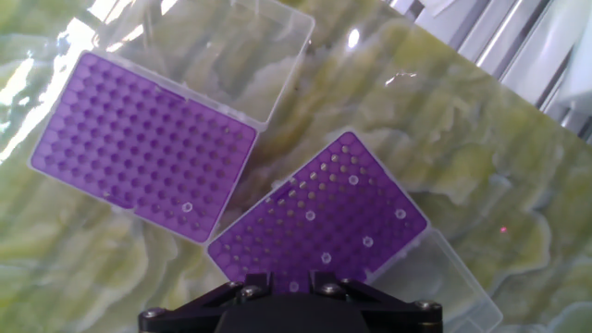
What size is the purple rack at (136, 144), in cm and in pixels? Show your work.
True size ≈ 12.1 cm
Edges: (54, 106), (232, 189)
Apparent size = √((232 − 54)² + (189 − 106)²) = 196 px
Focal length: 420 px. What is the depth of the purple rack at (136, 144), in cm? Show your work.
Distance from the camera = focal length × true size ÷ apparent size = 420 × 12.1 ÷ 196 = 25.9 cm
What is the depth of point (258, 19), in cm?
31.1
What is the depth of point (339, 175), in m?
0.266
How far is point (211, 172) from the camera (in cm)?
26.2
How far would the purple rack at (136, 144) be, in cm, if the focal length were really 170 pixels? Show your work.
Distance from the camera = focal length × true size ÷ apparent size = 170 × 12.1 ÷ 196 = 10.5 cm
